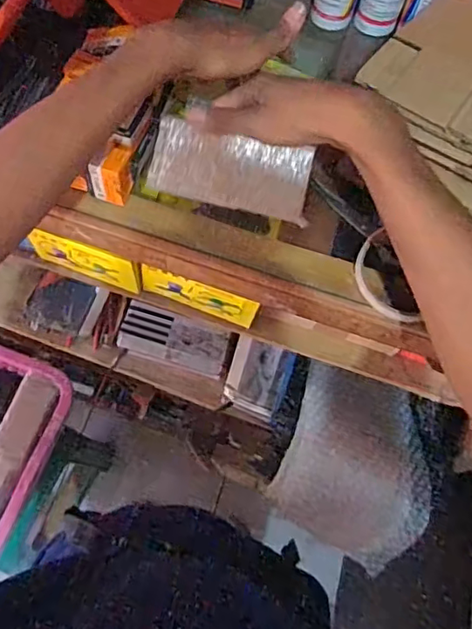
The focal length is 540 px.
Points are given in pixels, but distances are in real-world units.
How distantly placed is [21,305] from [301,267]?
659 mm

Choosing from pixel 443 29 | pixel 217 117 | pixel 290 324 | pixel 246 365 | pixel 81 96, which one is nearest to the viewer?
pixel 81 96

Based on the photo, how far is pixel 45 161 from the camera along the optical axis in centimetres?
34.8

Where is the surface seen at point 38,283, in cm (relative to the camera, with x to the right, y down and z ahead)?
(-35.5, -6.0, 96.6)

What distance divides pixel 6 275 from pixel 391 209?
82.6 cm

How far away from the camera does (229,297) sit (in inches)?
26.51

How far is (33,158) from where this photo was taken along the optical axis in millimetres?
344

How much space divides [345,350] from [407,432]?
0.17 meters

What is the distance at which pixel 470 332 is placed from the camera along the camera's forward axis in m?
0.38

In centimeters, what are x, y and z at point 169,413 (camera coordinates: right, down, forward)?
(-16.6, 22.7, 140.9)

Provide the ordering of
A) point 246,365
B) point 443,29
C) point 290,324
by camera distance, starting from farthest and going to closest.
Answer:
point 246,365
point 290,324
point 443,29

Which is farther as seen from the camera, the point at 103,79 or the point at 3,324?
the point at 3,324

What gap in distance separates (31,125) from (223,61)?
0.15 meters

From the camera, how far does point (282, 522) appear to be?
2.667 ft

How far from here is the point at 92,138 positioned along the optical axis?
362 millimetres

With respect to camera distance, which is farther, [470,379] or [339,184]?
[339,184]

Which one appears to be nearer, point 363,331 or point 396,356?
point 363,331

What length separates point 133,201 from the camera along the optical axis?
0.50 m

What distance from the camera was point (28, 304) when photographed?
0.96 meters

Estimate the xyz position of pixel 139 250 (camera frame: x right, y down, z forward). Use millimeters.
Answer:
(-91, -61, 503)

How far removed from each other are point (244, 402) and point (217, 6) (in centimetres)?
57.5

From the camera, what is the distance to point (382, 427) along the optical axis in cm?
83.1

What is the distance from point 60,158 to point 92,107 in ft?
0.14
